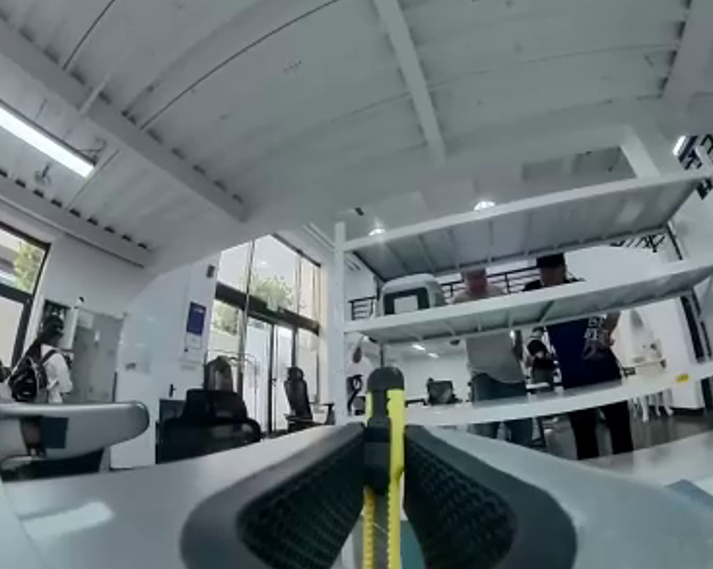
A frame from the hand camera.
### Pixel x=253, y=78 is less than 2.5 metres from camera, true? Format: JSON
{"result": true}

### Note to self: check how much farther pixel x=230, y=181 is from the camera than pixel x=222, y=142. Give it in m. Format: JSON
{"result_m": 0.38}

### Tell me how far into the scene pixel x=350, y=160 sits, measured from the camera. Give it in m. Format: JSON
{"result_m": 2.14}

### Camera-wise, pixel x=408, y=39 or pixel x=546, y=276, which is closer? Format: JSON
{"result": "pixel x=408, y=39"}

